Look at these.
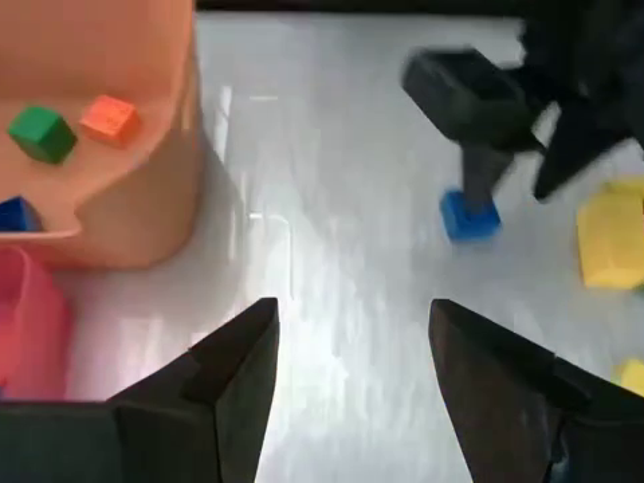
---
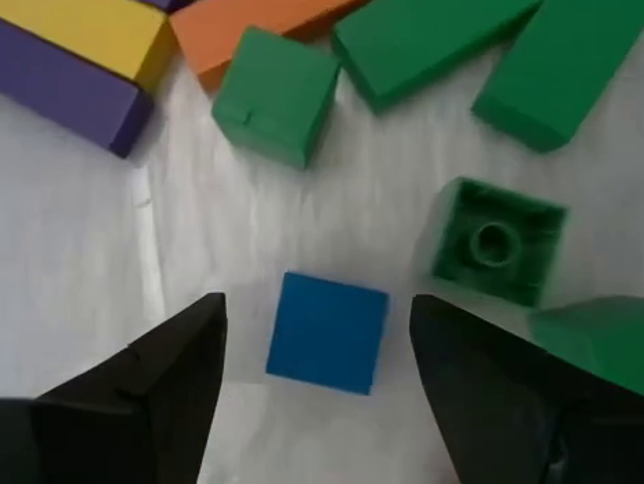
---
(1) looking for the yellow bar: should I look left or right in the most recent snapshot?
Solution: left
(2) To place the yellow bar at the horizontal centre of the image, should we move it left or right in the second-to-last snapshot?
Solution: left
